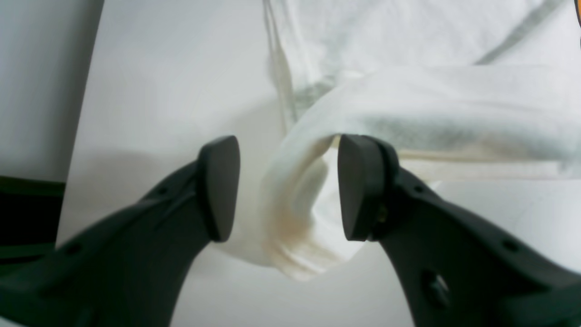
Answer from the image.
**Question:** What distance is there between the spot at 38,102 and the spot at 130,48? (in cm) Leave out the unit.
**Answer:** 19

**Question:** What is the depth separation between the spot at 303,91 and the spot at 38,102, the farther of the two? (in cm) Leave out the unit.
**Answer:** 10

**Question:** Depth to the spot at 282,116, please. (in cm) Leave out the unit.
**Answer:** 21

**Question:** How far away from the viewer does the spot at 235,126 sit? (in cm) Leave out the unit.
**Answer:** 21

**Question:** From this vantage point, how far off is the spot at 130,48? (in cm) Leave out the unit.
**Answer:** 22

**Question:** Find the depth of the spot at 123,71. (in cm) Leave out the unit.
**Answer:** 22

